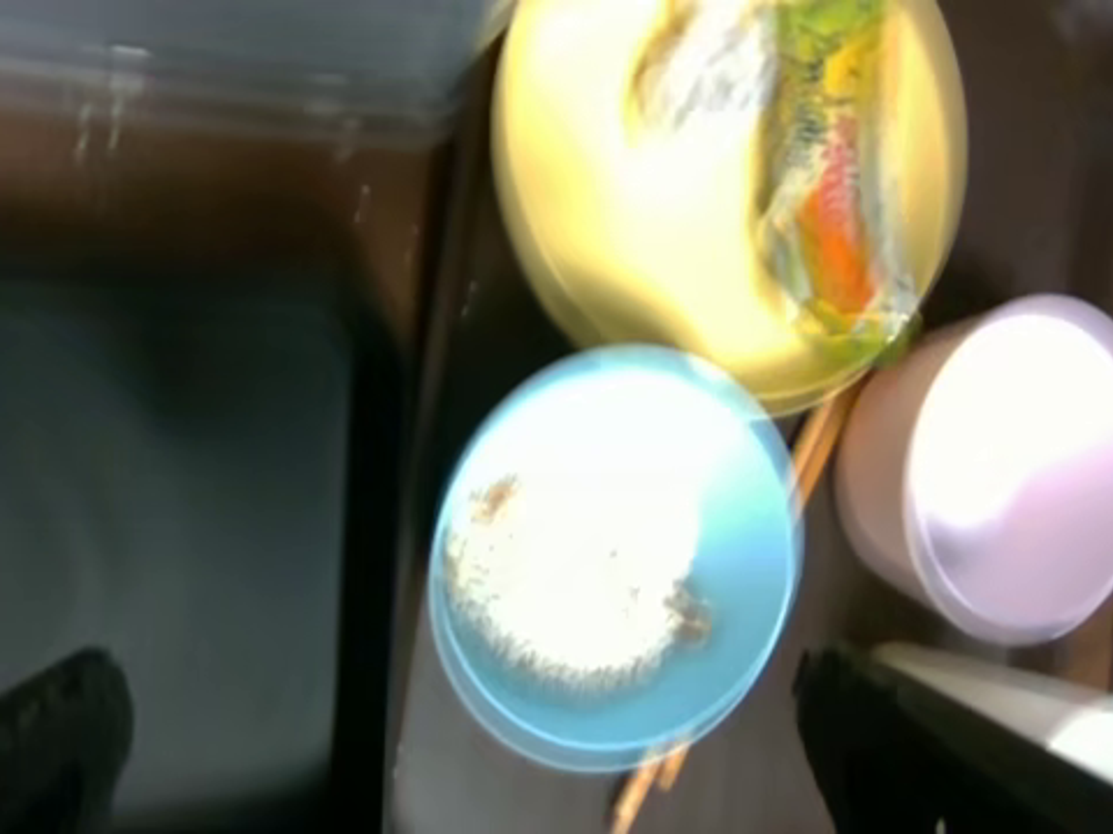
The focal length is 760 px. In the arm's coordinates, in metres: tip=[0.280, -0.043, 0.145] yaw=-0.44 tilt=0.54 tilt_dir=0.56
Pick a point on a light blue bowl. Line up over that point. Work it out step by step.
Light blue bowl: pixel (629, 404)
Where the gripper would land: (307, 518)
Offset right in the image ≈ 0.097 m
Offset up in the image ≈ 0.038 m
Image right, in the arm's axes = (cos(yaw), sin(yaw)) = (cos(-0.44), sin(-0.44)) = (0.905, -0.426)
Image up, in the arm's axes = (-sin(yaw), cos(yaw)) = (0.426, 0.905)
Move = offset right × image right + offset up × image up = 0.097 × (0.905, -0.426) + 0.038 × (0.426, 0.905) = (0.104, -0.007) m
Target = tip + move = (0.280, -0.043) + (0.104, -0.007) = (0.384, -0.050) m
Distance to move = √(0.104² + (-0.007)²) = 0.104 m
Lined up already (within 0.02 m)? 0.104 ≥ 0.02, so no
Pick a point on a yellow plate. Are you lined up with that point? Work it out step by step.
Yellow plate: pixel (624, 195)
Where the gripper would land: (307, 518)
Offset right in the image ≈ 0.110 m
Offset up in the image ≈ 0.112 m
Image right, in the arm's axes = (cos(yaw), sin(yaw)) = (cos(-0.44), sin(-0.44)) = (0.905, -0.426)
Image up, in the arm's axes = (-sin(yaw), cos(yaw)) = (0.426, 0.905)
Move = offset right × image right + offset up × image up = 0.110 × (0.905, -0.426) + 0.112 × (0.426, 0.905) = (0.147, 0.055) m
Target = tip + move = (0.280, -0.043) + (0.147, 0.055) = (0.427, 0.012) m
Distance to move = √(0.147² + 0.055²) = 0.157 m
Lined up (within 0.02 m)? 0.157 ≥ 0.02, so no
